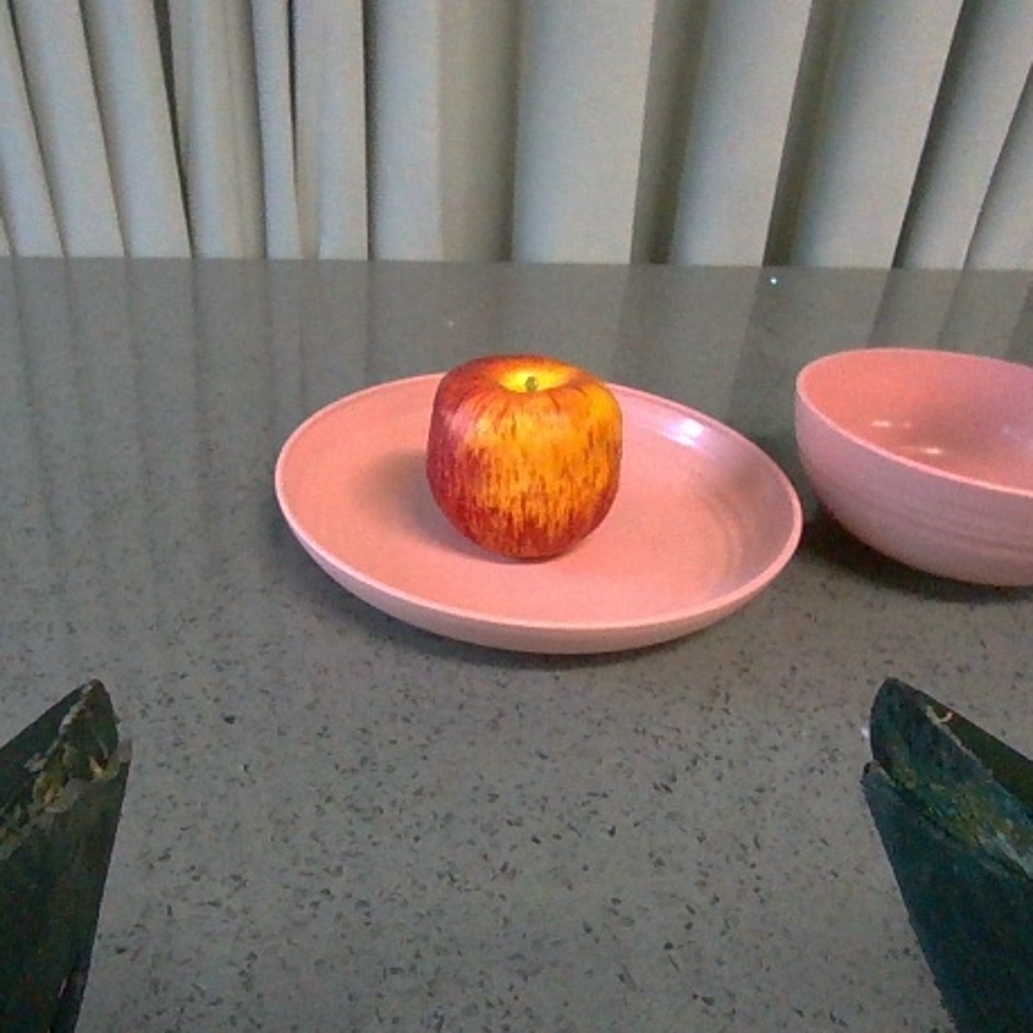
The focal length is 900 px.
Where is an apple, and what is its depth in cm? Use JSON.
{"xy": [524, 436], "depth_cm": 29.5}
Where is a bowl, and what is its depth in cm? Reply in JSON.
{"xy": [946, 492], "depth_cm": 28.4}
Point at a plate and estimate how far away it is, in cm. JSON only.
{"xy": [700, 531], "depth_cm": 34.9}
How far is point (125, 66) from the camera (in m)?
0.63
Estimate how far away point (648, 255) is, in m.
0.75
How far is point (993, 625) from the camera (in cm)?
31.4
